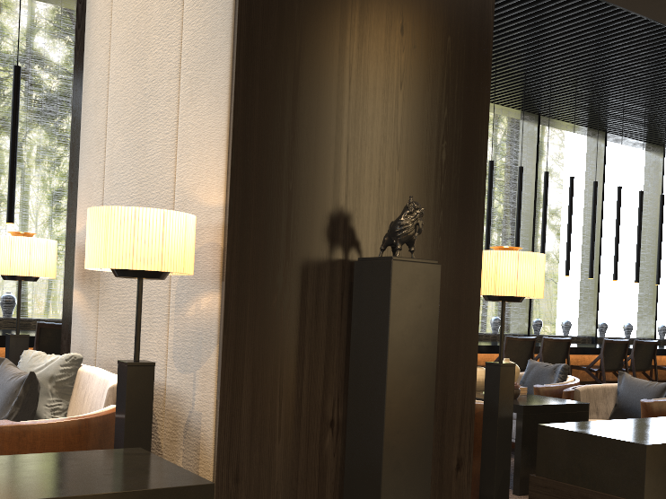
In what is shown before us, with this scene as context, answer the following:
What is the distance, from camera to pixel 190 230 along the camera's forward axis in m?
2.78

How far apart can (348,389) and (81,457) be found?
1.08 metres

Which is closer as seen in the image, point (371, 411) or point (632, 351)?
point (371, 411)

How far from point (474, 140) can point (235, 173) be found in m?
1.19

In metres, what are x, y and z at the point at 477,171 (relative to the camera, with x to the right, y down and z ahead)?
(0.64, -0.34, 3.56)

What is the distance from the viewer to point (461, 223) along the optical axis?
3496 mm

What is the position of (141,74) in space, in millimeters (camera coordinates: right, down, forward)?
(-899, -819, 3800)

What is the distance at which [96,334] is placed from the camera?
413cm

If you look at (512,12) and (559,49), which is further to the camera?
(559,49)

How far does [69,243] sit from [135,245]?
2149 mm

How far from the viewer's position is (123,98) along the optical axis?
4.00 metres

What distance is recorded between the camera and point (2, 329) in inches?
271

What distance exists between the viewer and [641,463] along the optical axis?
3201 mm

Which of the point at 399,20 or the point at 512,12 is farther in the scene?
the point at 512,12

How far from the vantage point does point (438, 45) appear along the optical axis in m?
3.45

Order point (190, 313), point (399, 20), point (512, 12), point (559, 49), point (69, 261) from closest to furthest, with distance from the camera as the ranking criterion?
point (190, 313)
point (399, 20)
point (69, 261)
point (512, 12)
point (559, 49)

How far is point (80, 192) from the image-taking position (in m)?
4.52

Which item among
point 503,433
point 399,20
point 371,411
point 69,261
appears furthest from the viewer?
point 69,261

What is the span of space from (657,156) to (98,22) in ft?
36.4

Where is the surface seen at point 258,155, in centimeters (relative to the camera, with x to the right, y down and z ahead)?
(-27, -34, 295)

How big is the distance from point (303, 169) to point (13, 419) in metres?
1.70

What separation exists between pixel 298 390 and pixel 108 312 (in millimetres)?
1417

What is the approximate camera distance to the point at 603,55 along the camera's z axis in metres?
8.92
